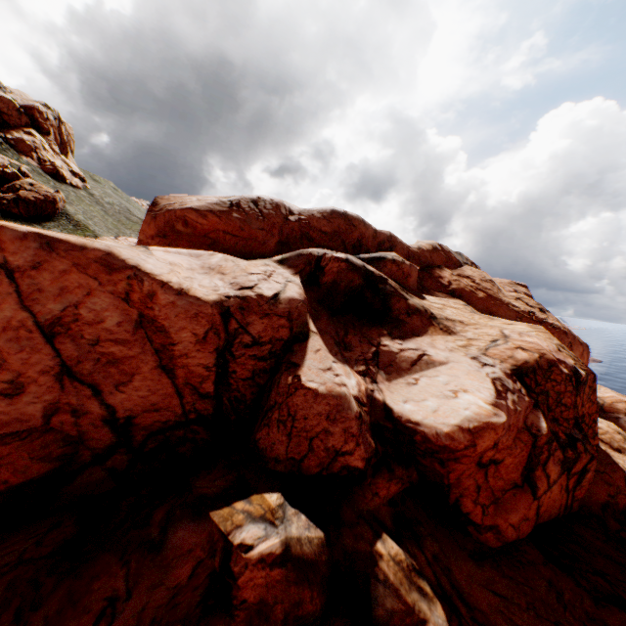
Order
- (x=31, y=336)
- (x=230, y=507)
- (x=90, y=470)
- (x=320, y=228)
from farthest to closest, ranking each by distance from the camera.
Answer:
(x=320, y=228), (x=90, y=470), (x=31, y=336), (x=230, y=507)

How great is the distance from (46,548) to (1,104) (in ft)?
267

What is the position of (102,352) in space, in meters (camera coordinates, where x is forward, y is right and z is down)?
(13.55, -9.12, 1.71)

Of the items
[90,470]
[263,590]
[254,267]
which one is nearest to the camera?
[263,590]

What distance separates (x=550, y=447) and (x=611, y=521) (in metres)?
8.03

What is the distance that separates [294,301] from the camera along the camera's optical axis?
17047 millimetres

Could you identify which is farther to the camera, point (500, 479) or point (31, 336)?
point (500, 479)

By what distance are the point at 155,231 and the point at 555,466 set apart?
29.1 metres

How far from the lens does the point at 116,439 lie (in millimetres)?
13969

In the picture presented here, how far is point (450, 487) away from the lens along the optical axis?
13352 mm

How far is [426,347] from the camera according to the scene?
59.8 ft

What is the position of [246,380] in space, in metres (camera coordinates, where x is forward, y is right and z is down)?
(15.45, -3.26, 3.36)

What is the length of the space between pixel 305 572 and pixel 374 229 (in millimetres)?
24357

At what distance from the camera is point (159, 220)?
2388cm

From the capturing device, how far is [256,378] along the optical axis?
15586 millimetres

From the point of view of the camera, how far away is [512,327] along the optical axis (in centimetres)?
2159

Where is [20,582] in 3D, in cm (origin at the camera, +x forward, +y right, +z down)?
(909, -850, 782)

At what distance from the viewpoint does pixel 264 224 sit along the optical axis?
2467cm

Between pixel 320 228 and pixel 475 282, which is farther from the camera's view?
pixel 475 282

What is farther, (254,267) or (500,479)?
(254,267)

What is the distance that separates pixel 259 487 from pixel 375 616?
526 centimetres

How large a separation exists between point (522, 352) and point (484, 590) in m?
11.6

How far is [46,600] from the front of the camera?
8867 millimetres
